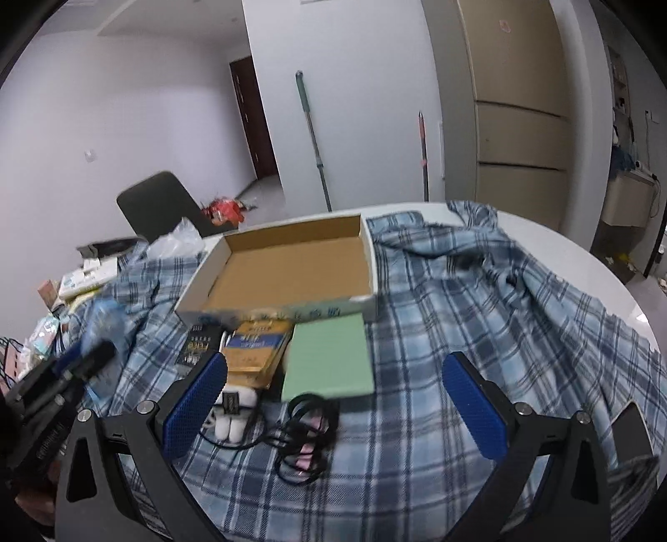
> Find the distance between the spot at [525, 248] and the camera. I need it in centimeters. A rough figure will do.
32 centimeters
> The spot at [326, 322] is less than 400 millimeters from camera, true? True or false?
True
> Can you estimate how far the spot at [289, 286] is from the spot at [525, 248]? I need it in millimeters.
372 millimeters
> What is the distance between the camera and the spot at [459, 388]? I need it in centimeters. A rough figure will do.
9 centimeters
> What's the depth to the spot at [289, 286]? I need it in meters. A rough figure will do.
0.33 meters
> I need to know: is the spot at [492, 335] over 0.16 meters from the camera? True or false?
True
